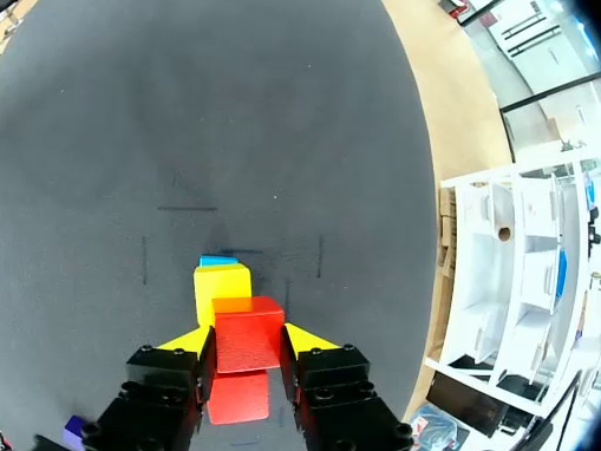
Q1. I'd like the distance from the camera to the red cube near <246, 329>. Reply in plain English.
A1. 95 mm or so.

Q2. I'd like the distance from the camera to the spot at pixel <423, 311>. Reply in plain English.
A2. 286 mm or so.

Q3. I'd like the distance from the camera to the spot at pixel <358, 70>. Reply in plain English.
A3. 275 mm or so.

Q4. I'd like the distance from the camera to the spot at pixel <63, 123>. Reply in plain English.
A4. 151 mm or so.

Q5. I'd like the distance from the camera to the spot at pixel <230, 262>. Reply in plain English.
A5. 173 mm or so.

